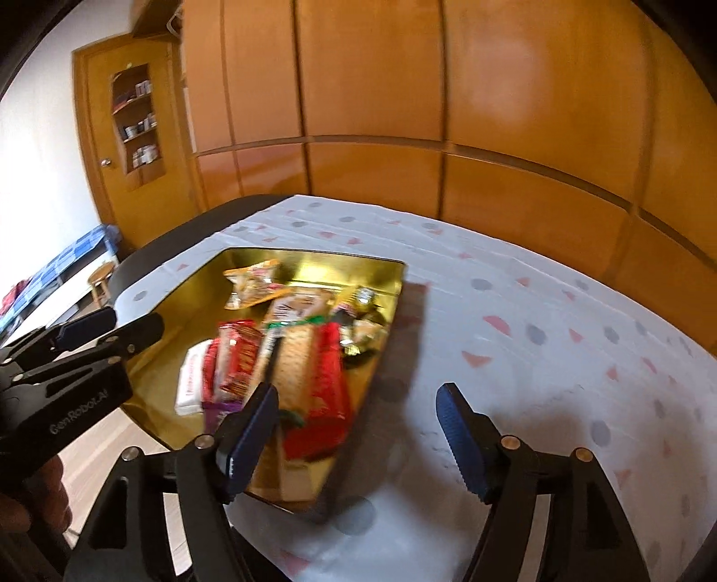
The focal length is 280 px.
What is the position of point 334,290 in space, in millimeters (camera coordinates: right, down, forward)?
(-28, -26, 337)

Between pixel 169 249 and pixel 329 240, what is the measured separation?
404mm

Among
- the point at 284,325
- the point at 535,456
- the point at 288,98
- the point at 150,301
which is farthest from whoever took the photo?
the point at 288,98

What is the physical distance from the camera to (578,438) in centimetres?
17.6

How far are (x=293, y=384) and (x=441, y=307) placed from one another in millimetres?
203

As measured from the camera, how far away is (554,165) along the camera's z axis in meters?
0.335

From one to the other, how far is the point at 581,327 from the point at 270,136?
2.891ft

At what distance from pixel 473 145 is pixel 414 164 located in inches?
5.40

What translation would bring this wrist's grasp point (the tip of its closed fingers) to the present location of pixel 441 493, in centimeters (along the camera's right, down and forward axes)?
(6.1, 9.7, 3.5)

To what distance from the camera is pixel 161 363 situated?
26.9cm

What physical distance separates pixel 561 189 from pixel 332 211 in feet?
1.551

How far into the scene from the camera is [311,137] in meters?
0.615

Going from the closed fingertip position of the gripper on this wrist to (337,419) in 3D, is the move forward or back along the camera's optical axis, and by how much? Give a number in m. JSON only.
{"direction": "forward", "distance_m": 0.069}

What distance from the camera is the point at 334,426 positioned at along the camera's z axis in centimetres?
19.7

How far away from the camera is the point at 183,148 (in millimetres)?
1789

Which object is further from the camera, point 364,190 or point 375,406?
point 364,190

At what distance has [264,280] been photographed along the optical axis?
34.7 cm

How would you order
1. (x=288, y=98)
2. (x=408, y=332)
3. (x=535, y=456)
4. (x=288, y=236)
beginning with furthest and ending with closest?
(x=288, y=98) > (x=288, y=236) > (x=408, y=332) > (x=535, y=456)

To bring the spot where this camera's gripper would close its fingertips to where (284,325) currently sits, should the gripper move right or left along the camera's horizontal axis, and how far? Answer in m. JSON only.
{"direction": "left", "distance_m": 0.068}

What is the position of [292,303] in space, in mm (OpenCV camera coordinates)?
(-73, -10, 307)

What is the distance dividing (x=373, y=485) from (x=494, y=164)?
520mm

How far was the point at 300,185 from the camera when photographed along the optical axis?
0.731m

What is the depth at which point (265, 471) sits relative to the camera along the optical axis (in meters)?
0.164

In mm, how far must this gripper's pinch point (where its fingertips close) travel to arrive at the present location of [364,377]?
128

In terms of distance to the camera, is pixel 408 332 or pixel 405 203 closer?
pixel 408 332

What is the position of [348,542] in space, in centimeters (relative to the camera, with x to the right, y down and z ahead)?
(-0.6, 15.9, 14.1)

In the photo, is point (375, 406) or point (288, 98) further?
point (288, 98)
